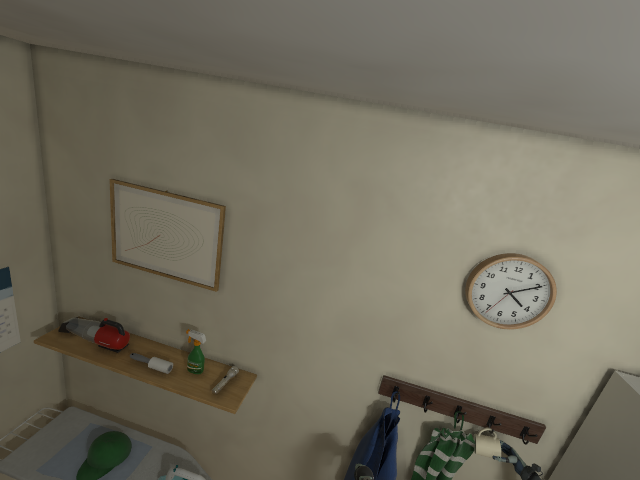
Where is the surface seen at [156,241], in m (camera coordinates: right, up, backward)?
(-0.790, -0.007, -1.473)

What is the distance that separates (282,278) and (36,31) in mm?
1202

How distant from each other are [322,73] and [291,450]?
1.826 metres

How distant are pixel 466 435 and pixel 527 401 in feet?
0.974

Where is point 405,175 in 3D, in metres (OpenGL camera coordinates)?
(0.324, 0.245, -1.155)

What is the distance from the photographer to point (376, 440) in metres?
1.394

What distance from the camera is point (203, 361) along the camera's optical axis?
149.7 centimetres

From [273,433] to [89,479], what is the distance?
0.877 m

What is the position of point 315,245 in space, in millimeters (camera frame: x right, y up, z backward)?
(-19, -24, -1312)

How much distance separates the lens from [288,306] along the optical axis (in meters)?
1.425

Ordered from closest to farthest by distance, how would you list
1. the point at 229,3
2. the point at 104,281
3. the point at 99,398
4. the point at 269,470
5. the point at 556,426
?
the point at 229,3
the point at 556,426
the point at 104,281
the point at 269,470
the point at 99,398

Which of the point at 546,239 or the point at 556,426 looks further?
the point at 556,426

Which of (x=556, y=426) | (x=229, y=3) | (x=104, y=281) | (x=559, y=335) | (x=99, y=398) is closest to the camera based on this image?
(x=229, y=3)

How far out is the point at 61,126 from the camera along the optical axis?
1.423m

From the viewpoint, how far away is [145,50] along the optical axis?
3.099 ft

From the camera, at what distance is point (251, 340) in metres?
1.527

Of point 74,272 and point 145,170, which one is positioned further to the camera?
point 74,272

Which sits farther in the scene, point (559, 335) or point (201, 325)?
point (201, 325)

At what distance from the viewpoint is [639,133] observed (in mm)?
757

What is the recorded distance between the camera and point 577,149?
1016 millimetres

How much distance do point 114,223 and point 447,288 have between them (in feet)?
5.153

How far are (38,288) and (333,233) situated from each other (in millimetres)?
1631

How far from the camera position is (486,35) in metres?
0.373
